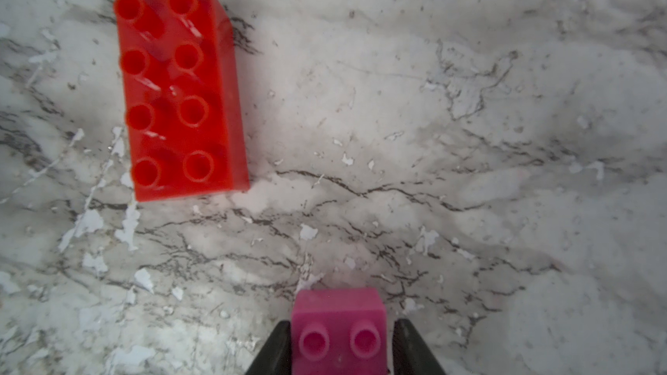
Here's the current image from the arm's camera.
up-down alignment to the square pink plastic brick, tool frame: 1.6 centimetres up
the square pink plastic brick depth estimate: 8.4 centimetres
